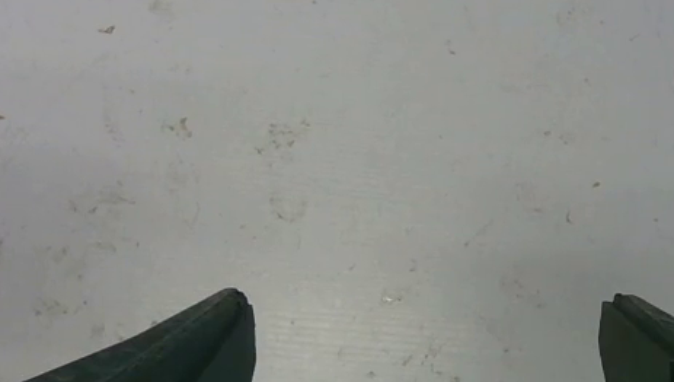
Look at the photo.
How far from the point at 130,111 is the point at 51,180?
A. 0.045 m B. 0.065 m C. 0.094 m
B.
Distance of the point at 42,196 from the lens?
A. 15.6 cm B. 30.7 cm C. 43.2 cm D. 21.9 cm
C.
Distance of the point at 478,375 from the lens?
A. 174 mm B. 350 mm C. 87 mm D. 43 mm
B.
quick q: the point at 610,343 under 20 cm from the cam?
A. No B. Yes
B.
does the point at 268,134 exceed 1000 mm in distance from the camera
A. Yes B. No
B.
